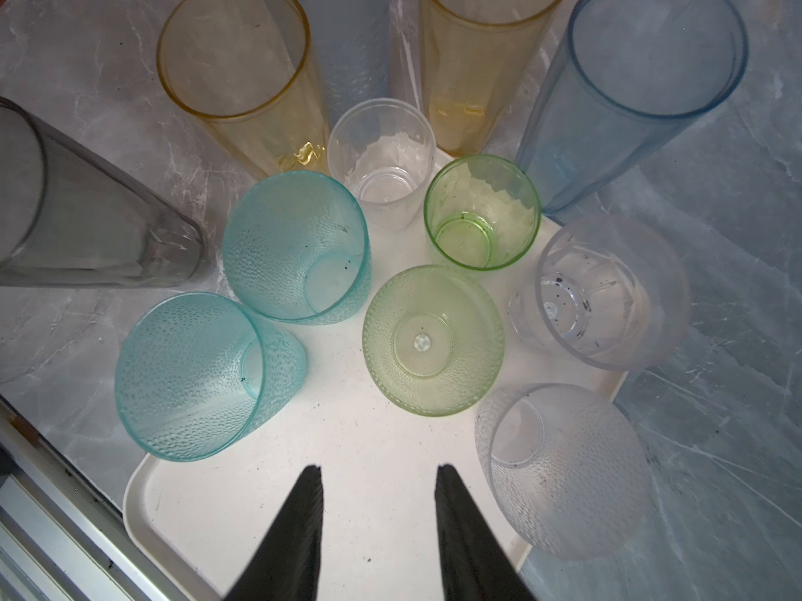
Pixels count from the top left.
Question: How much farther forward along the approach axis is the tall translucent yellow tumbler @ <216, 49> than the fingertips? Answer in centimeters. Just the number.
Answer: 18.3

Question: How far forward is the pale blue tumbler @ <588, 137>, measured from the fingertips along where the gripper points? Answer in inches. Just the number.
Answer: 5.4

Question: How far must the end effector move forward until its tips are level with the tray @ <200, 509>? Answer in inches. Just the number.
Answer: 4.2

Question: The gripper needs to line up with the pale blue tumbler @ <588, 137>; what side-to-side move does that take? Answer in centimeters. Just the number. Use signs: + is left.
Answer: -11.4

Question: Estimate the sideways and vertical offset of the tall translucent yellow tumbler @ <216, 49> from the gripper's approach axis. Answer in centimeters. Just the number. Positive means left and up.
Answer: 9.8, 11.7

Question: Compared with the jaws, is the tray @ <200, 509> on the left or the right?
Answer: left

